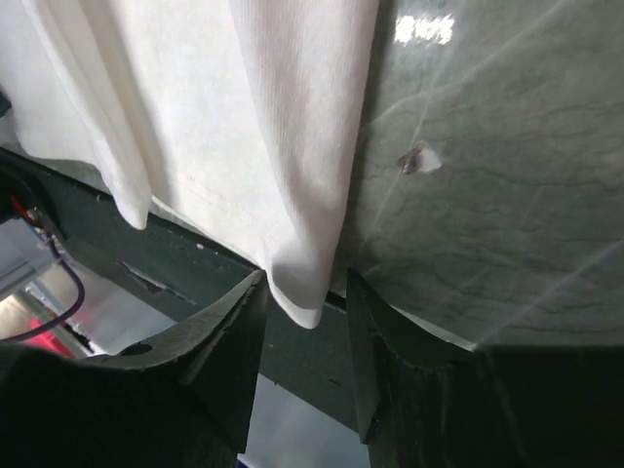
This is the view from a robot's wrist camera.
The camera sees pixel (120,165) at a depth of 6.7 in.
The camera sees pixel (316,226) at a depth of 4.9 in.
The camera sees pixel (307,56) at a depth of 3.6 in.
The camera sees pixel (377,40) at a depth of 3.5 in.
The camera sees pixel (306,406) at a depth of 10.4 in.
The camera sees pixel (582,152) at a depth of 3.1 in.
